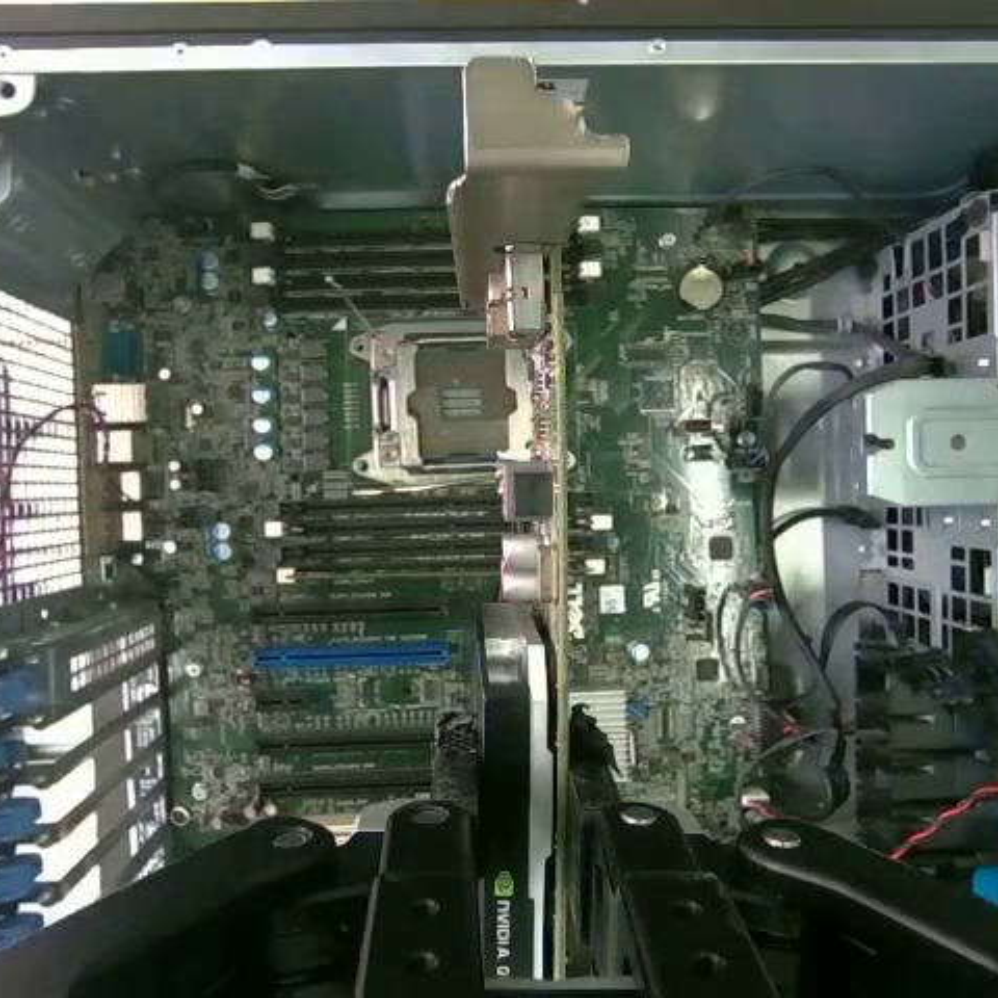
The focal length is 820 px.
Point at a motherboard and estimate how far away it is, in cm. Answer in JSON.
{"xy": [333, 427], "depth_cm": 38.2}
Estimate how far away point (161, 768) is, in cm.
37.4
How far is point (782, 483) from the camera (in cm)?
39.9
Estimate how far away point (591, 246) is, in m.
0.369
